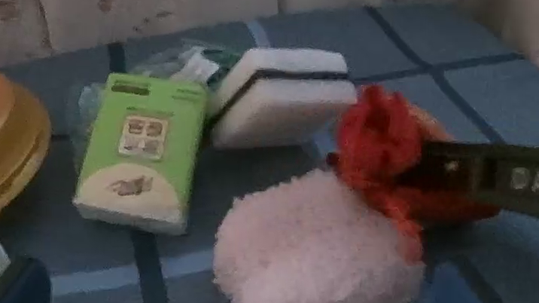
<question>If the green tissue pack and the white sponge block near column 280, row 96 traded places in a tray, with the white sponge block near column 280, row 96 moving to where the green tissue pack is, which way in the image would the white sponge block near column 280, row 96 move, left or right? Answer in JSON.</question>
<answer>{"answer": "left"}</answer>
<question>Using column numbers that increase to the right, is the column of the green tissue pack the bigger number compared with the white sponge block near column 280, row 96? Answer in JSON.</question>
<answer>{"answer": "no"}</answer>
